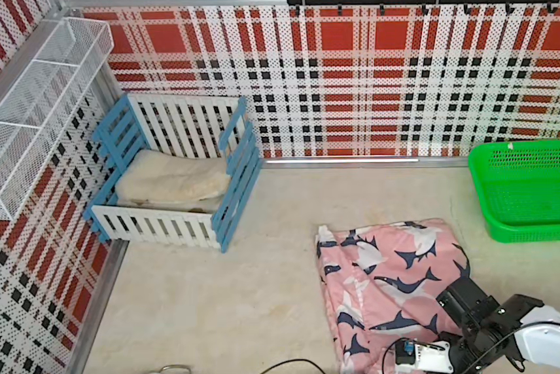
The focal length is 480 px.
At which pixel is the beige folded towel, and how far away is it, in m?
(150, 177), 1.140 m
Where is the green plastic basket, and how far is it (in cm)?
(554, 190), 119.5 cm
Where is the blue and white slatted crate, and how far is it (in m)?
(174, 166), 1.175 m
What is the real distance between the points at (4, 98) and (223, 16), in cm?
42.5
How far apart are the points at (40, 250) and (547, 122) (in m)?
1.145
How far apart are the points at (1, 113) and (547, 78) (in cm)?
106.0
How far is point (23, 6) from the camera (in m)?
0.838
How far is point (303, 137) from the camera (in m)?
1.254
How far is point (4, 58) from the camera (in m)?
0.792
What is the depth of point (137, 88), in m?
1.123
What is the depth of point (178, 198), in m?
1.089
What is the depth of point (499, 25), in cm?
99.8
